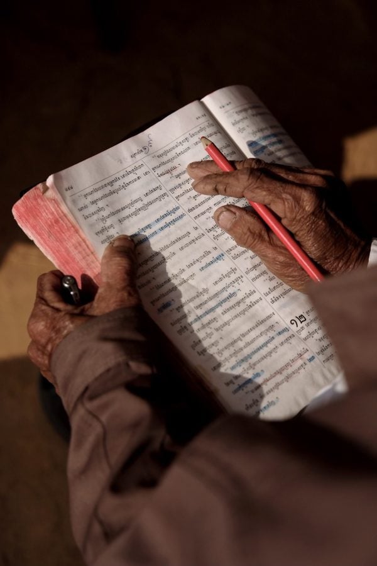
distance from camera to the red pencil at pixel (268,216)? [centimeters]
The red pencil at pixel (268,216) sits about 50.2 cm away.
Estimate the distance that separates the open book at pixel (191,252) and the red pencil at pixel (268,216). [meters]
Around 0.056 m, point to point.
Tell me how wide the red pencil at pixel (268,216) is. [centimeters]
It measures about 0.7 cm.
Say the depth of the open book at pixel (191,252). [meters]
0.504 m.
